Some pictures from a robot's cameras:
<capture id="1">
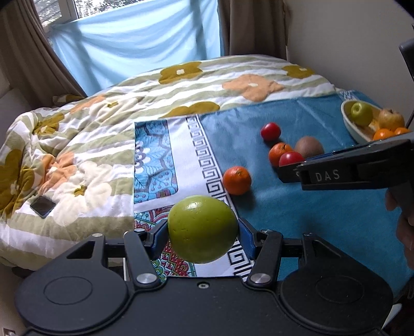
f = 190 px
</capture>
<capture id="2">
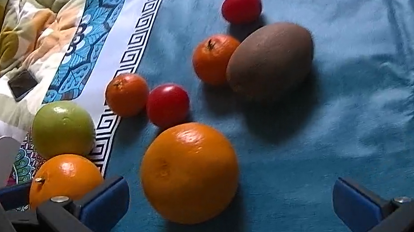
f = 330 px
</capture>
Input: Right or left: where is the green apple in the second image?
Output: Left
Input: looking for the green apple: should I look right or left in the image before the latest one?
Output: Right
